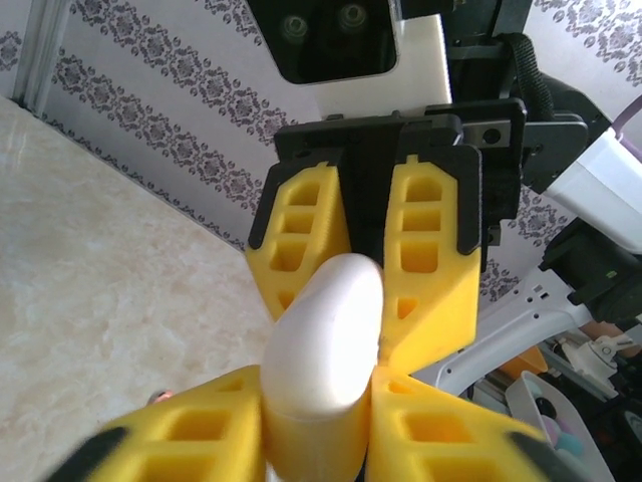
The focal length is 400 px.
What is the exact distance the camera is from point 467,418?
66mm

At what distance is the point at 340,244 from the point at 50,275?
1.539 ft

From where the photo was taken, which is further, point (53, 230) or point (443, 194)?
point (53, 230)

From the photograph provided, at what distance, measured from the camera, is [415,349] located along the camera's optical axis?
0.327ft

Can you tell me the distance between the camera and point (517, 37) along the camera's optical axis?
7.82 inches

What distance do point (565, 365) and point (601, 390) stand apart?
15.3 centimetres

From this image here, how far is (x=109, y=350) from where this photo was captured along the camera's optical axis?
44.4 cm

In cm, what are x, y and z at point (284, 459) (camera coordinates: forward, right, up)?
(7.5, -0.6, -4.1)

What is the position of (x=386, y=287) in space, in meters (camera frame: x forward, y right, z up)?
(0.104, 0.019, -0.011)

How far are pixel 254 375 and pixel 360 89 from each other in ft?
0.355

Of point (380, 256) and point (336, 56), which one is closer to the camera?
point (336, 56)

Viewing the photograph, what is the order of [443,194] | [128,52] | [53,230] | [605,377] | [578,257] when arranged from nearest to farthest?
[443,194] < [578,257] < [53,230] < [128,52] < [605,377]

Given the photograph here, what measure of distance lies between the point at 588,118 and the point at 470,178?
172 millimetres

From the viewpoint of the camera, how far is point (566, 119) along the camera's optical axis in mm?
217

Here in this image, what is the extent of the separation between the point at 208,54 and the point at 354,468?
0.711m

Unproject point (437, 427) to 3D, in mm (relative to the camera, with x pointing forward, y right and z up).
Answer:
(69, 22, -32)

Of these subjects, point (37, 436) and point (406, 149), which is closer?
point (406, 149)

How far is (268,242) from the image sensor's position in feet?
0.406

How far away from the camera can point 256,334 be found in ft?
1.940

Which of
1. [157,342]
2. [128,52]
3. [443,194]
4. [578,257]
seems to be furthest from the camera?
[128,52]

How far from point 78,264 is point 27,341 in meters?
0.129

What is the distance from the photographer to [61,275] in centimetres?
48.1

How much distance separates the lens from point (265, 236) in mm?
126
